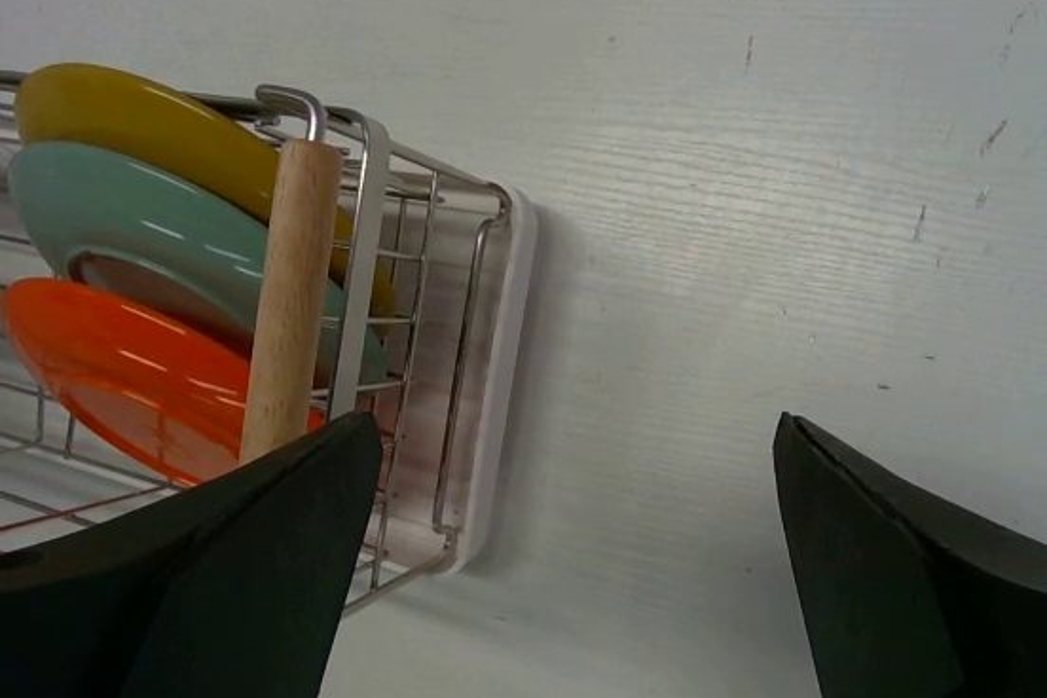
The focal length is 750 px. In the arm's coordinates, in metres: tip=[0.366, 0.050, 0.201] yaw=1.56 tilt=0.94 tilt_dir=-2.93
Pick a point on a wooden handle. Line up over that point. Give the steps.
Wooden handle: pixel (310, 165)
Where the gripper would land: (717, 395)
Offset right in the image ≈ -0.071 m
Offset up in the image ≈ 0.060 m
Image right, in the arm's axes = (cos(yaw), sin(yaw)) = (cos(1.56), sin(1.56)) = (0.011, 1.000)
Image up, in the arm's axes = (-sin(yaw), cos(yaw)) = (-1.000, 0.011)
Move = offset right × image right + offset up × image up = -0.071 × (0.011, 1.000) + 0.060 × (-1.000, 0.011) = (-0.061, -0.070) m
New position = tip + move = (0.366, 0.050) + (-0.061, -0.070) = (0.305, -0.020) m
Length of the move = √((-0.061)² + (-0.070)²) = 0.093 m
Lined up already (within 0.02 m)? 0.093 ≥ 0.02, so no
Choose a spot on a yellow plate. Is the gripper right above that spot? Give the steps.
Yellow plate: pixel (110, 109)
Where the gripper would land: (717, 395)
Offset right in the image ≈ -0.164 m
Offset up in the image ≈ 0.091 m
Image right, in the arm's axes = (cos(yaw), sin(yaw)) = (cos(1.56), sin(1.56)) = (0.011, 1.000)
Image up, in the arm's axes = (-sin(yaw), cos(yaw)) = (-1.000, 0.011)
Move = offset right × image right + offset up × image up = -0.164 × (0.011, 1.000) + 0.091 × (-1.000, 0.011) = (-0.093, -0.163) m
New position = tip + move = (0.366, 0.050) + (-0.093, -0.163) = (0.273, -0.113) m
Length of the move = √((-0.093)² + (-0.163)²) = 0.188 m
Lined up (within 0.02 m)? 0.188 ≥ 0.02, so no
